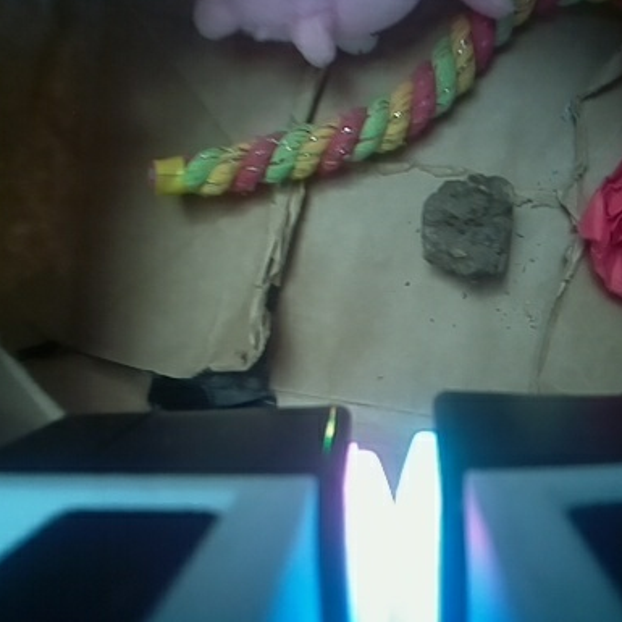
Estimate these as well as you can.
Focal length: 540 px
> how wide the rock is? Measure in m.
0.033 metres
